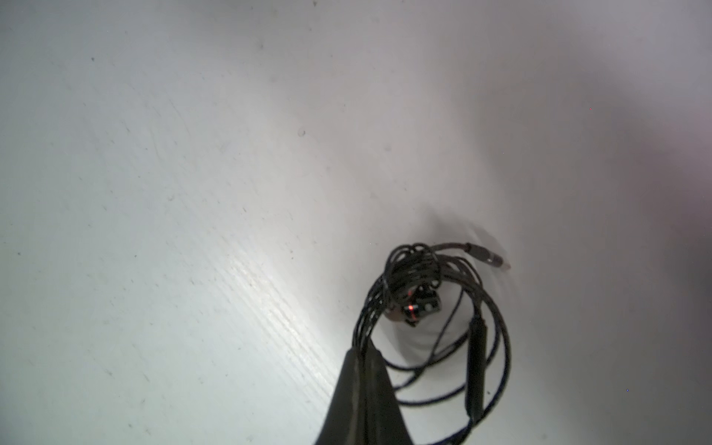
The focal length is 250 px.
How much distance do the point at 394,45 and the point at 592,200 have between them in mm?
125

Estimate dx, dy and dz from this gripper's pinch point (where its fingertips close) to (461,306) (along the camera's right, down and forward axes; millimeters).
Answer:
(53, -9, 33)

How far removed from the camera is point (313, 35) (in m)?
0.126

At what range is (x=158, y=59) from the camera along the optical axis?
0.127 meters

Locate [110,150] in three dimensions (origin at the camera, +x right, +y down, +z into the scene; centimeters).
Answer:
(-12.7, -3.4, 12.8)

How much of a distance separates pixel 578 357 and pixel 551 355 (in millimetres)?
14

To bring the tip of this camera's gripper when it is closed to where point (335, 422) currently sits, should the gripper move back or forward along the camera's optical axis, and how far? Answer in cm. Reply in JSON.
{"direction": "back", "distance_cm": 3.1}

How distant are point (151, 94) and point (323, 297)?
0.131 meters

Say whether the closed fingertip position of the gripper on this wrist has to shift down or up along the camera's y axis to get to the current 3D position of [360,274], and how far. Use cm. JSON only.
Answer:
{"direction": "up", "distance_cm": 2.5}

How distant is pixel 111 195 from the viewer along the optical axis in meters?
0.128

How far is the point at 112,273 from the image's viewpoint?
0.424ft

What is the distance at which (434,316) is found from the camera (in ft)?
0.422

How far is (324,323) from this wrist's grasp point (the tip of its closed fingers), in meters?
0.039

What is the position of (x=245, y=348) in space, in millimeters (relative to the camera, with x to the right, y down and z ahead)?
(-59, 62, 131)

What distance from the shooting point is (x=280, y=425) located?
13.2cm

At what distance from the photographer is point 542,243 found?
12.9 cm

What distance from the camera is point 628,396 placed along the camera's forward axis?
131 mm

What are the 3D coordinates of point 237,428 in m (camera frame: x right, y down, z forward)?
(-0.064, 0.102, 0.132)

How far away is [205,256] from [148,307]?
4.0cm

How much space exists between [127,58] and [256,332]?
14.7cm

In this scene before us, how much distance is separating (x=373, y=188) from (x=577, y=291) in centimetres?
11.7

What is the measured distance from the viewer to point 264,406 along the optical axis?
0.432 feet
